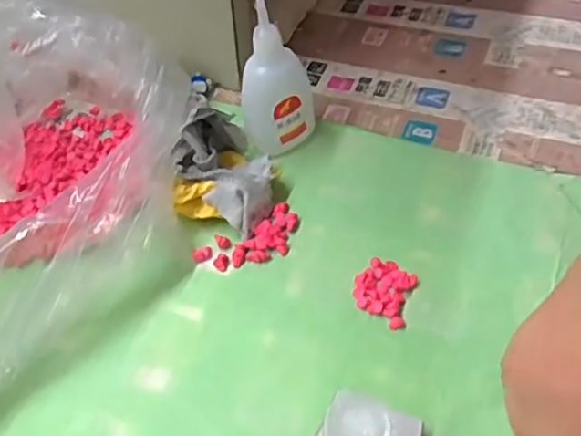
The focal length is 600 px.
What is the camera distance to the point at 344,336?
11.64 inches

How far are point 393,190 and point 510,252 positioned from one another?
0.073m

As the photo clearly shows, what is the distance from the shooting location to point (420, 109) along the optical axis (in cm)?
40.1

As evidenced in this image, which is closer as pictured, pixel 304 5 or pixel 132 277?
pixel 132 277

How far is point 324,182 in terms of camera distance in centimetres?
36.1

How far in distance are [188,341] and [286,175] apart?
0.397 feet

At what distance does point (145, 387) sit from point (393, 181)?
0.608ft

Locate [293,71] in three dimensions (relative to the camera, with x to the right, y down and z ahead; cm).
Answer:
(0.1, -8.6, 35.2)

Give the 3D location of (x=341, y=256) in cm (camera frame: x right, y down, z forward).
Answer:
(2.7, 2.1, 32.7)

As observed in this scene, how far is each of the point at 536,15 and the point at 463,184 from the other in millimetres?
180

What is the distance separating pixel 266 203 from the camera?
1.110 feet

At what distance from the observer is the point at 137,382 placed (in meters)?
0.280

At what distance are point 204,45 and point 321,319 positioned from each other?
20.9 cm

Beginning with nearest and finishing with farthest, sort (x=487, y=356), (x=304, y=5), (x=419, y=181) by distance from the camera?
(x=487, y=356) < (x=419, y=181) < (x=304, y=5)

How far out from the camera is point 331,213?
0.346 metres

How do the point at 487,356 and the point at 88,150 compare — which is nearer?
the point at 487,356

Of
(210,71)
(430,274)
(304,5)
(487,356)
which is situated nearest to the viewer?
(487,356)

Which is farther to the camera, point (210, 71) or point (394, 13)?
point (394, 13)

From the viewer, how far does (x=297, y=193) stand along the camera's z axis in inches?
13.94

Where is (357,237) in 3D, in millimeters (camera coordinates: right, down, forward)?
(37, 11, 336)

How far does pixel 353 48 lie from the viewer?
0.447m

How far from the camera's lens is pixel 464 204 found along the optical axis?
349 millimetres

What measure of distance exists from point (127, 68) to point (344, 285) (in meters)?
0.194
